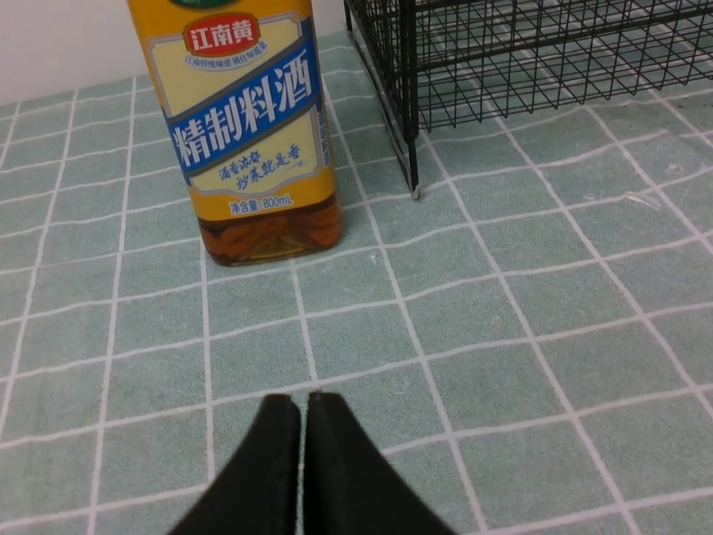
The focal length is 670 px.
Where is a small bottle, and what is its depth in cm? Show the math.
Position in the image: (229, 49)
Opposite edges: (169, 134), (324, 112)
Size in pixels = sqrt((324 - 169)^2 + (134 - 112)^2) = 157 px
Physical size ≈ 7.2 cm
Depth = focal length * physical size / size in pixels = 670 * 7.2 / 157 = 30.7 cm
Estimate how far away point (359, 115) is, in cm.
45.5
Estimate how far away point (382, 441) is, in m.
0.26
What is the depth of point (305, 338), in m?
0.31
